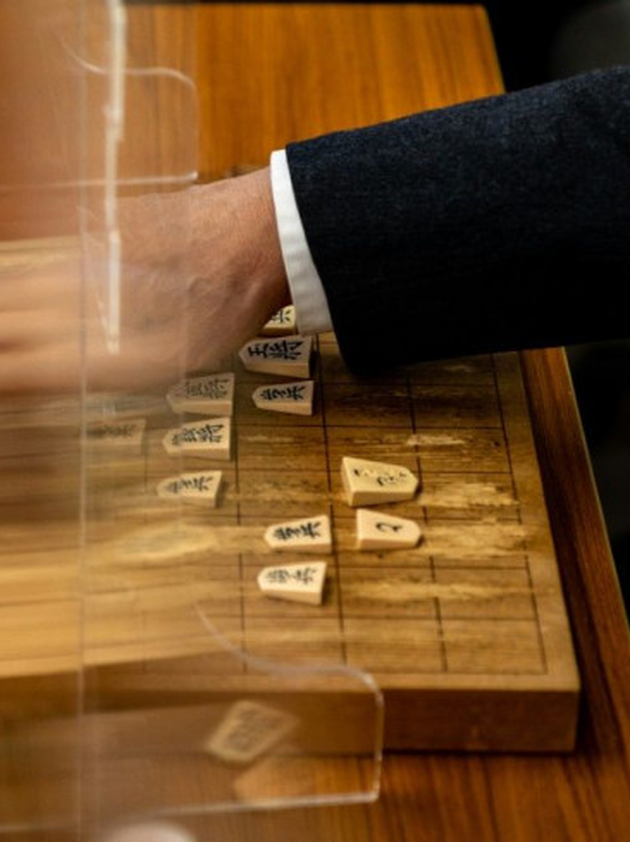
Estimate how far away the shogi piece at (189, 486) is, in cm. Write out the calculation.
Edge pixels: (157, 485), (221, 490)
Physical size ≈ 2.5 cm
Size in the image = sqrt((221 - 157)^2 + (490 - 485)^2) = 64 px
Focal length ≈ 2900 px
Distance = focal length * physical size / size in the image = 2900 * 2.5 / 64 = 113.3 cm
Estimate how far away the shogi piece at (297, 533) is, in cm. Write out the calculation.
Edge pixels: (263, 539), (331, 532)
Physical size ≈ 2.7 cm
Size in the image = sqrt((331 - 263)^2 + (539 - 532)^2) = 68 px
Distance = focal length * physical size / size in the image = 2900 * 2.7 / 68 = 115.1 cm
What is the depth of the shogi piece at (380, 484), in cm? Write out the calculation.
Edge pixels: (342, 481), (419, 481)
Physical size ≈ 3.1 cm
Size in the image = 419 - 342 = 77 px
Distance = focal length * physical size / size in the image = 2900 * 3.1 / 77 = 116.8 cm
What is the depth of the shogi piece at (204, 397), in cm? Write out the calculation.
Edge pixels: (167, 393), (234, 396)
Physical size ≈ 2.8 cm
Size in the image = sqrt((234 - 167)^2 + (396 - 393)^2) = 67 px
Distance = focal length * physical size / size in the image = 2900 * 2.8 / 67 = 121.2 cm
